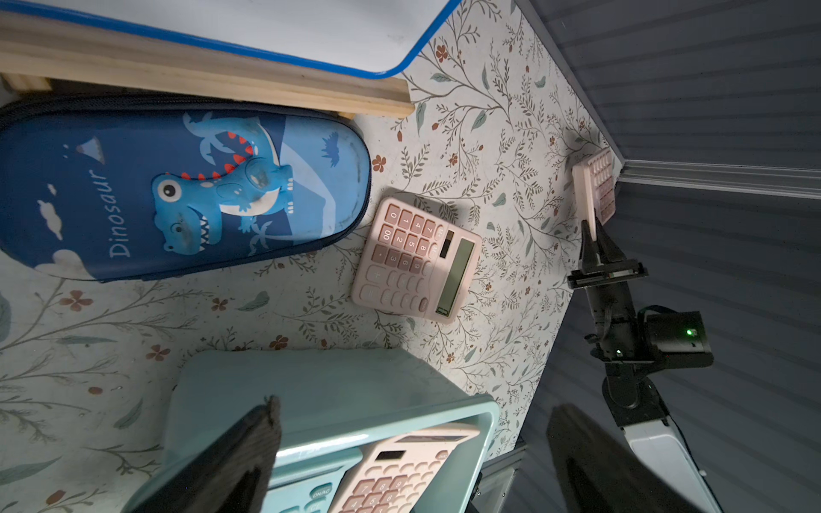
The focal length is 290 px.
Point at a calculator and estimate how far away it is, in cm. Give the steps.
Pixel: (420, 255)
Opposite edges: (401, 314), (433, 216)
Apparent size = √((433 - 401)² + (314 - 216)²) = 103 px
Actual size ≈ 11.7 cm
Distance = focal length × actual size / apparent size = 290 × 11.7 / 103 = 32.9 cm
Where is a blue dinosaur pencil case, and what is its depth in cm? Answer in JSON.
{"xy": [152, 186], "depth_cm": 17.9}
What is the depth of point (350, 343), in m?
0.34
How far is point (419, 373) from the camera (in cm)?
31.5
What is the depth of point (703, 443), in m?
0.55
